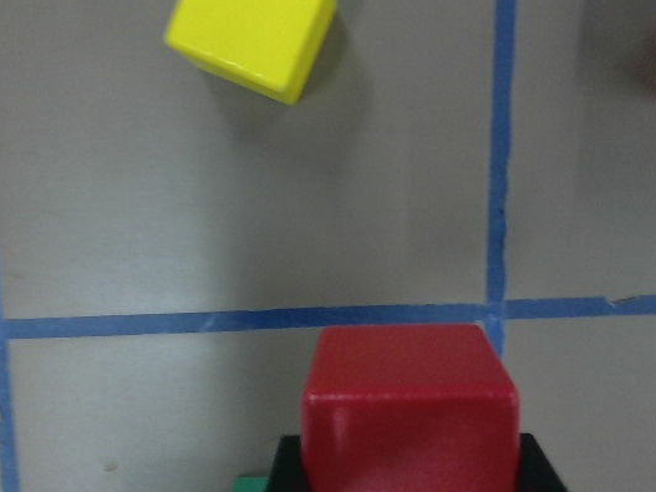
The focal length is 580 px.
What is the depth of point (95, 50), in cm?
26.1
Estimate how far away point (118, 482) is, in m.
0.290
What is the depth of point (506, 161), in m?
0.273
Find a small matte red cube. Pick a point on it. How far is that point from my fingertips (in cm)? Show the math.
Where the fingertips would meet: pixel (404, 466), depth: about 16.0 cm
Small matte red cube: pixel (410, 415), depth: about 13.2 cm
Forward = object depth - fingertip depth = 13.2 - 16.0 = -2.8 cm
Right of the fingertips: about -0.1 cm
Down from the fingertips: about -2.2 cm
Total distance = sqrt(forward^2 + right^2 + down^2) = sqrt((-2.8)^2 + (-0.1)^2 + (-2.2)^2) = 3.6 cm
